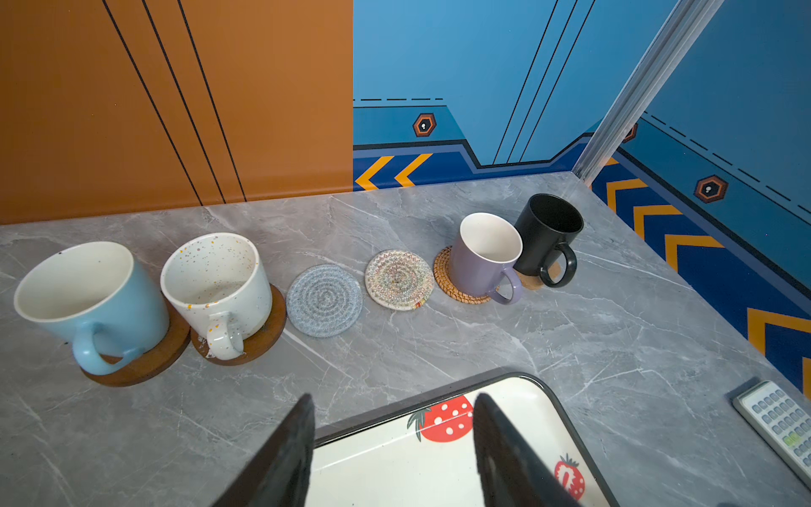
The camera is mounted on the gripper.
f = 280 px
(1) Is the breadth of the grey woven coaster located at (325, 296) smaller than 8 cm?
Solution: No.
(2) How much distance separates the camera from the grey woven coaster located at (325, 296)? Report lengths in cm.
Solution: 39.9 cm.
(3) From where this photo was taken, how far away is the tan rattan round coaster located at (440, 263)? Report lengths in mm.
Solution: 464 mm.
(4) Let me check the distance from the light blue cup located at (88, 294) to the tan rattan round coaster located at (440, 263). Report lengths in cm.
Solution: 42.9 cm.
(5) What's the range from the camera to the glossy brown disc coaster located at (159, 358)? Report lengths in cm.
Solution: 32.1 cm.
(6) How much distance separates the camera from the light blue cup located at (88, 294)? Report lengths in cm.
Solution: 29.7 cm.
